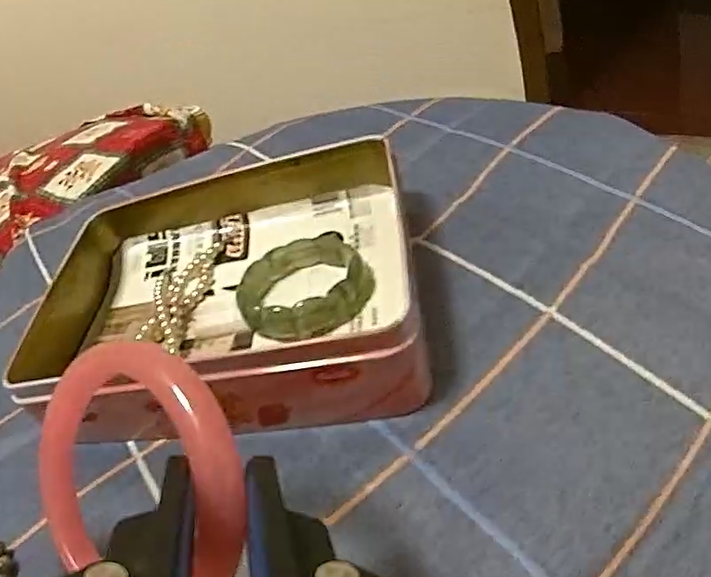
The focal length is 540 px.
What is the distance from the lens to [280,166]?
30.3 cm

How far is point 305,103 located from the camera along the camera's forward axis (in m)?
1.460

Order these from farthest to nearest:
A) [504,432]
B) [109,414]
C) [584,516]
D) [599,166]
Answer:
1. [599,166]
2. [109,414]
3. [504,432]
4. [584,516]

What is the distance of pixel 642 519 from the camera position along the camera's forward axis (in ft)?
0.510

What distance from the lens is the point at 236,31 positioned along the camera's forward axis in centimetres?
131.6

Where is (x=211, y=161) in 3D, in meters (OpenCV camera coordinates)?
(-0.110, -0.102, 0.409)

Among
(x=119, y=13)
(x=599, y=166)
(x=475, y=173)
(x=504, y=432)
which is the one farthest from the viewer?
(x=119, y=13)

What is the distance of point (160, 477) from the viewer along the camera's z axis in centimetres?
21.3

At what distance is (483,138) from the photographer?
13.19 inches

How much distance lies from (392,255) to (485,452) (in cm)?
12.1

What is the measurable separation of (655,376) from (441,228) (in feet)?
0.461

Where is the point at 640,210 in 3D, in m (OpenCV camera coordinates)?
(0.154, -0.043, 0.256)

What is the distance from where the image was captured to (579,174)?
28.7 cm

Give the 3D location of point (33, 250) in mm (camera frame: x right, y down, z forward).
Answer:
(-253, -35, 374)

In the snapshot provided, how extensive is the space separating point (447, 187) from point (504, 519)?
198mm

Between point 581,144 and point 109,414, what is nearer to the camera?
point 109,414

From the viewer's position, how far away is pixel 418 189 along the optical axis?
0.321 metres

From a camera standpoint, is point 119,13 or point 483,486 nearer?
point 483,486

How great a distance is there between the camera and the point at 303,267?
11.61 inches

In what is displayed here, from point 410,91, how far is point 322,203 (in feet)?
3.890

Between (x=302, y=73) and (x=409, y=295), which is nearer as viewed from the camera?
(x=409, y=295)

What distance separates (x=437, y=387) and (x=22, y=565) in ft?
0.667

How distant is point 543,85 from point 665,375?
1.323 meters
